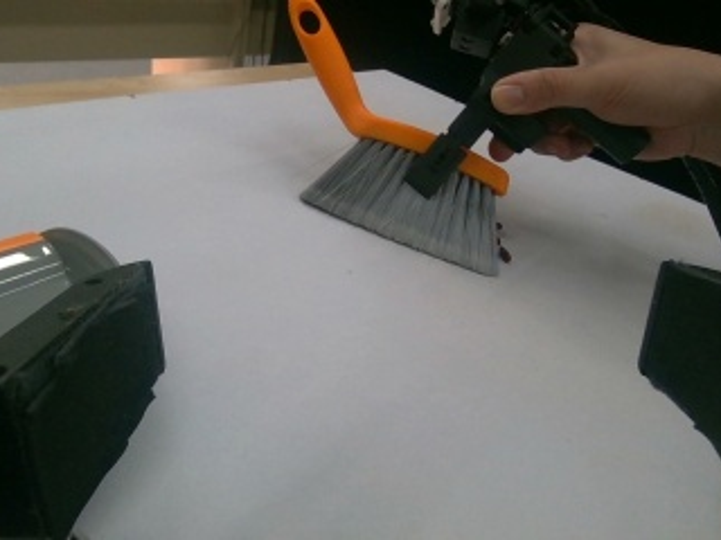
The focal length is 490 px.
From where the picture was taken, pixel (118,68) is about 146.9 centimetres away.
The camera is separated from pixel (584,52) by 29.8 centimetres.
Of pixel (194,275) and pixel (672,129), the more remote from the camera is pixel (672,129).
Pixel (118,68) lies at a distance from pixel (194,275) of about 151.1 centimetres.
From where the picture was taken, pixel (28,133) is about 33.9 centimetres away.
Relative to the camera, pixel (174,464) sits at a depth of 17.2 centimetres.
